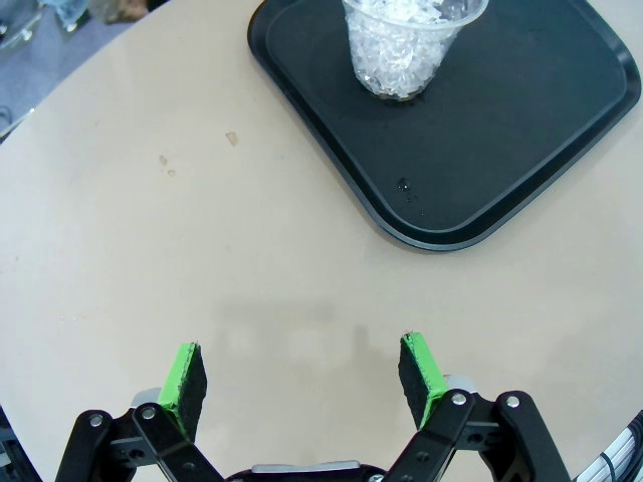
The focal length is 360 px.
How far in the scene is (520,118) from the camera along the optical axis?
243 millimetres

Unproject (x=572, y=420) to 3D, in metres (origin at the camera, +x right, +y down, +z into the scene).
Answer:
(0.208, 0.138, 0.218)

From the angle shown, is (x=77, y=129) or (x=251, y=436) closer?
(x=251, y=436)

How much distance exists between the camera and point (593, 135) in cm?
23.1

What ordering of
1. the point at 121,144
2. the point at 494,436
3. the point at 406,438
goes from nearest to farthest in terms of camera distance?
the point at 494,436
the point at 406,438
the point at 121,144

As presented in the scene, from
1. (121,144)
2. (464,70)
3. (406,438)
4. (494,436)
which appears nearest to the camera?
(494,436)

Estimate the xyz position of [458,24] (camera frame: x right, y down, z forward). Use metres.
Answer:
(0.072, -0.111, 0.147)

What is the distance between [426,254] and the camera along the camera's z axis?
0.799ft

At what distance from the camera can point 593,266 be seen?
9.06 inches

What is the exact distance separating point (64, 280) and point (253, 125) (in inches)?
8.29

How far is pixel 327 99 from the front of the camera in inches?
10.17

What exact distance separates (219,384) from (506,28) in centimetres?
38.2

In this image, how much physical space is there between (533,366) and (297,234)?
0.661ft

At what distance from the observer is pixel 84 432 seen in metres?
0.08

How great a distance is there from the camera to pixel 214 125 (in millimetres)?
267

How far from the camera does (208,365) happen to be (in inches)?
9.77

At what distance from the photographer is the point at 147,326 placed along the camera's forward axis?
0.837 ft

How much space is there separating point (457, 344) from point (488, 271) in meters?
0.06

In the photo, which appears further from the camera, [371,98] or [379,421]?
[371,98]

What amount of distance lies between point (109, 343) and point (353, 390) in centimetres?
19.5

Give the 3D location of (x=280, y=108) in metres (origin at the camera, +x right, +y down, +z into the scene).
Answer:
(-0.025, -0.107, 0.264)

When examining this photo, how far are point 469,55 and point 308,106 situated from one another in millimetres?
143
